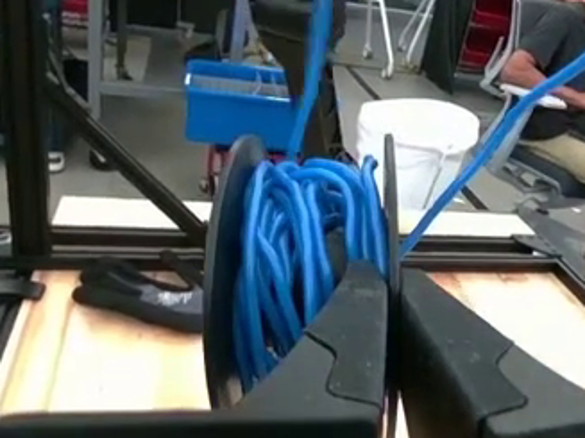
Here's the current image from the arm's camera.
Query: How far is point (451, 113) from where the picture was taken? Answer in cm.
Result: about 197.8 cm
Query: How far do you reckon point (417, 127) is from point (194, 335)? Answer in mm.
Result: about 1447 mm
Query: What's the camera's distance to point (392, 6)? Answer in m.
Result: about 5.004 m
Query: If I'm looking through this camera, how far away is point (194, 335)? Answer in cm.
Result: about 64.3 cm
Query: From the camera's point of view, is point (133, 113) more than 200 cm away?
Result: yep
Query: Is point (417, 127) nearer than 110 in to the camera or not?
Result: yep
